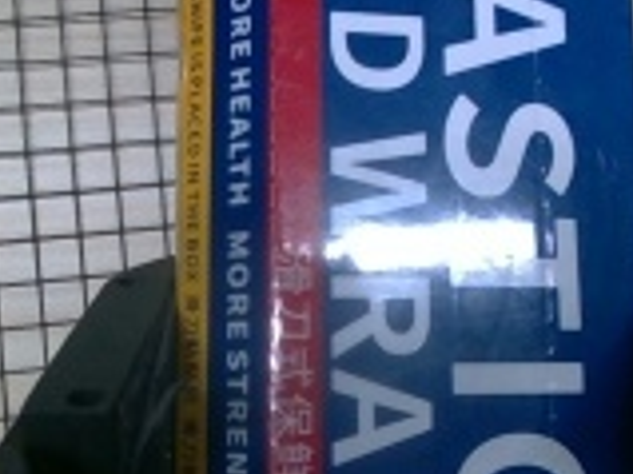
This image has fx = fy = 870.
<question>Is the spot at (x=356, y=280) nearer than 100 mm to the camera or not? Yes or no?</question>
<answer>Yes</answer>
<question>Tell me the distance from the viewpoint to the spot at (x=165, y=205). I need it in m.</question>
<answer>0.263 m</answer>
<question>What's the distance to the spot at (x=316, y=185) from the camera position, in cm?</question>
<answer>8.4 cm</answer>
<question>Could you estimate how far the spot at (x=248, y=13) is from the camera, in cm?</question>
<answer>8.8 cm</answer>
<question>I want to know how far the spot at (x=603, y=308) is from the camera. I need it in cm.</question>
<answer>8.7 cm</answer>
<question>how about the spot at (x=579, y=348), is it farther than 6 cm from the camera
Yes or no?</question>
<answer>Yes</answer>
